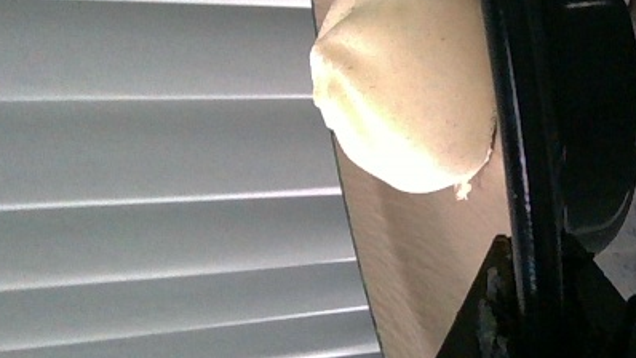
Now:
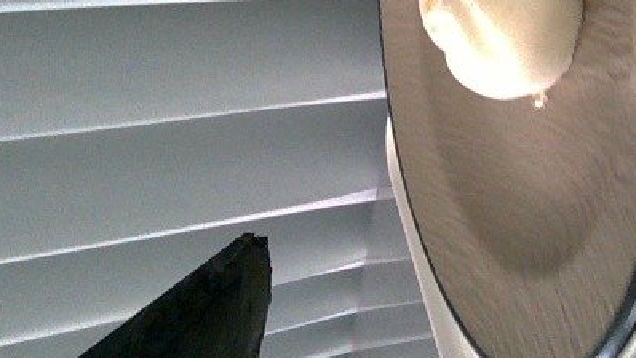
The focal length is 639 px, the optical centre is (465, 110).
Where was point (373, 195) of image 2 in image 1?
hidden
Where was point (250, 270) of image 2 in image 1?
on the gripper
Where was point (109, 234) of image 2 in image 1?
[213, 187]
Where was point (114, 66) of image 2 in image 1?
[241, 50]
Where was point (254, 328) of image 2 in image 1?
on the gripper
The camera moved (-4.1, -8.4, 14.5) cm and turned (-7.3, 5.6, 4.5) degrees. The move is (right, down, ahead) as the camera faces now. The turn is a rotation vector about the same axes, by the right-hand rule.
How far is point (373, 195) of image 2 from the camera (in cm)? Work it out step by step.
In image 1: hidden, so can't triangulate
Depth ≈ 63.2 cm
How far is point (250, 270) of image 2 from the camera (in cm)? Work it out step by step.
In image 1: it moves with the camera, so can't triangulate
Depth ≈ 9.0 cm
